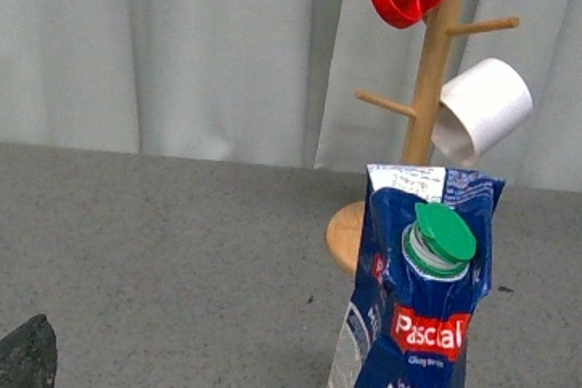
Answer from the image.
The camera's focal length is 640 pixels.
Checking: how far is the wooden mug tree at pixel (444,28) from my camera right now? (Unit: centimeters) 47.1
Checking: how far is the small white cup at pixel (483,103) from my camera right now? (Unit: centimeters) 50.9
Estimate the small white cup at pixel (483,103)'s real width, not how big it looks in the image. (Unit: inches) 3.4
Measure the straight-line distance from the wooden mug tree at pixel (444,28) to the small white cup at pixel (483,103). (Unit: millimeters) 74
